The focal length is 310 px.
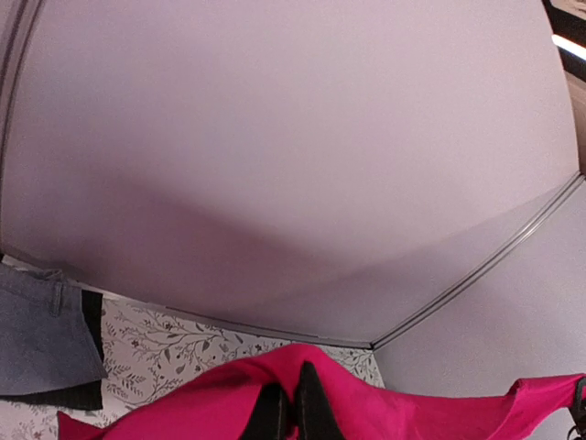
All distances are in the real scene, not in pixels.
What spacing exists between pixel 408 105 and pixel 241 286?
0.481 meters

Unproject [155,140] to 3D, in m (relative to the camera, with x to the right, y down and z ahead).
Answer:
(-0.186, -0.103, 0.396)

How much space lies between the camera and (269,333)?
793 mm

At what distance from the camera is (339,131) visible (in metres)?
0.451

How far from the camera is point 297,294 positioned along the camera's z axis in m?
0.721

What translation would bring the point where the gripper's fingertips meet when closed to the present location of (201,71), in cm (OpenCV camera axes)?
(-11.0, -23.1, 25.5)

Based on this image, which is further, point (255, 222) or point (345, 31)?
point (255, 222)

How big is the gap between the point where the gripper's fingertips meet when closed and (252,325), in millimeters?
728

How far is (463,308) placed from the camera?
2.904 ft

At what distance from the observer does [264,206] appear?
0.521m

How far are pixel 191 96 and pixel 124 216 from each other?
0.234 metres

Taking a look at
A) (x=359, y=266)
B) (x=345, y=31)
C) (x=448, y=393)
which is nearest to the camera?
(x=345, y=31)

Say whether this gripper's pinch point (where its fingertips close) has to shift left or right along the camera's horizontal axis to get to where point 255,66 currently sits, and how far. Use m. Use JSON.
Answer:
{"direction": "left", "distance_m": 0.043}

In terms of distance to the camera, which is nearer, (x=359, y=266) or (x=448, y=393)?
(x=359, y=266)

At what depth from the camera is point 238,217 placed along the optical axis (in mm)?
524

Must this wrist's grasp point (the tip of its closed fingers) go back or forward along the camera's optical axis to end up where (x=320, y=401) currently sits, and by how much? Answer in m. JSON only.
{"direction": "back", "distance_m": 0.024}

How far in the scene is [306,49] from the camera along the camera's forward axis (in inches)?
14.04

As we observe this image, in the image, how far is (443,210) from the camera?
2.078 ft

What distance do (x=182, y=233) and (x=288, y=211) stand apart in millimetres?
189

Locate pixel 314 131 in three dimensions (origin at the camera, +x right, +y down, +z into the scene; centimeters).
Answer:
(3.5, -12.3, 44.4)

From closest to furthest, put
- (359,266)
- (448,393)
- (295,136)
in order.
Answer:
(295,136) < (359,266) < (448,393)

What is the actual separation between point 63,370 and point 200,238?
0.335 metres

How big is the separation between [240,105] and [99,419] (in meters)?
0.553

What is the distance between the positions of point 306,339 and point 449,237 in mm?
488

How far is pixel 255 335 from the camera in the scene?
75.6 cm

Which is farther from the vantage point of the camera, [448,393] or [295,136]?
[448,393]

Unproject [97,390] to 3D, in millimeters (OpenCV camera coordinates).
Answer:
(-326, 295, 403)
